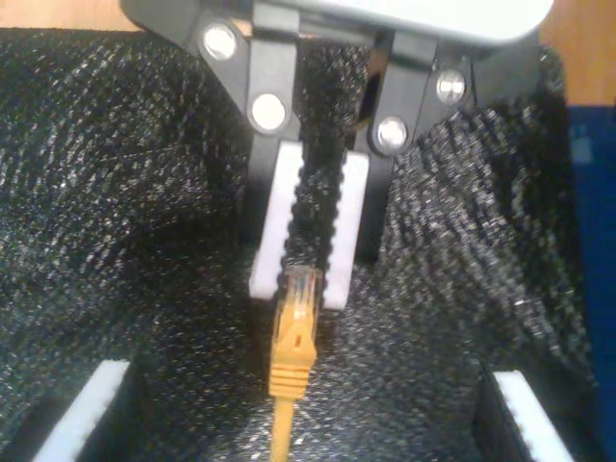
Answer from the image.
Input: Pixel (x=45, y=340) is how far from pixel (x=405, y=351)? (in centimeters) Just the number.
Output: 26.6
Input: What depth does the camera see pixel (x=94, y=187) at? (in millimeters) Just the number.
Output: 446
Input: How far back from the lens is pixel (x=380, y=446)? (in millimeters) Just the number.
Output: 439
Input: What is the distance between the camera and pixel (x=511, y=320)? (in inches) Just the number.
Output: 18.5
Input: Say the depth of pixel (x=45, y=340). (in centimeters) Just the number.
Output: 42.4
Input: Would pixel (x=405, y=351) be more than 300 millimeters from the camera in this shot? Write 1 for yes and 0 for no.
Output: 1
